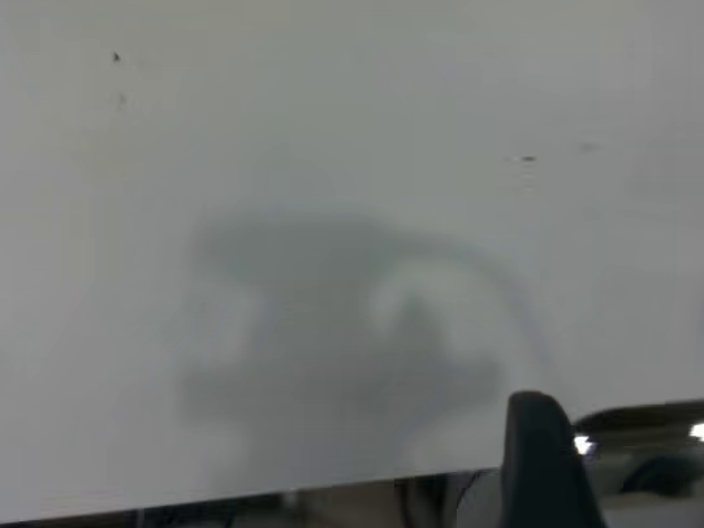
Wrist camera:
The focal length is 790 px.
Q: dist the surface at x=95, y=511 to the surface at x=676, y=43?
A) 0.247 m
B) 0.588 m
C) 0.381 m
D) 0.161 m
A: C
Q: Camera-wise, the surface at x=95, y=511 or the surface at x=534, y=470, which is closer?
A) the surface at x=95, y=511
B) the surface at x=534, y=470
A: B
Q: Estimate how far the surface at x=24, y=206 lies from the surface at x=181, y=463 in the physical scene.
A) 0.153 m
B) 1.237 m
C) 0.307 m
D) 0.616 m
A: A
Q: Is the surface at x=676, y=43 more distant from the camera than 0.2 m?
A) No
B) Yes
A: B
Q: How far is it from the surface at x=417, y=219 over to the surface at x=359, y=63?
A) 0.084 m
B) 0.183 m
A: A
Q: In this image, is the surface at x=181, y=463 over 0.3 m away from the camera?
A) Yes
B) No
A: A
